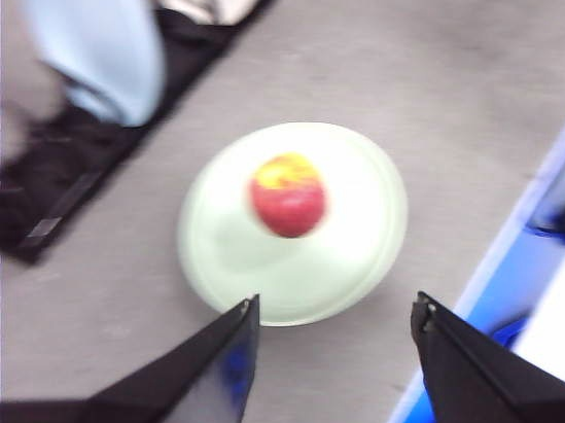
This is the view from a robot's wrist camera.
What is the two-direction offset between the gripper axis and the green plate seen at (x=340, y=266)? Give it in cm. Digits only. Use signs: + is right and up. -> [0.3, -11.9]
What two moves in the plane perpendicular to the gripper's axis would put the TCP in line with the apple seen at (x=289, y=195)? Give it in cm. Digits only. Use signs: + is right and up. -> [-3.0, -2.2]
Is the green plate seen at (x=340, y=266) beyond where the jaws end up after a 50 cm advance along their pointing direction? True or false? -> false
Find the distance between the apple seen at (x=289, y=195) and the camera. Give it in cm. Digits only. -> 30.2
